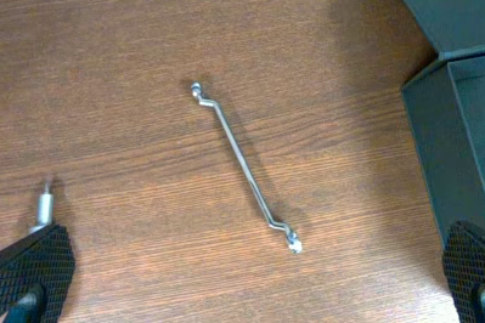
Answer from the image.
Query: What lateral correction lines the TCP up with the thin silver wrench?
Result: For the fingers to line up with the thin silver wrench, the hand should shift 0.014 meters to the right.
Query: How far in the gripper's pointing direction does the thin silver wrench lie beyond the fingertips?
Result: The approach-axis offset between the TCP and the thin silver wrench is 0.171 meters.
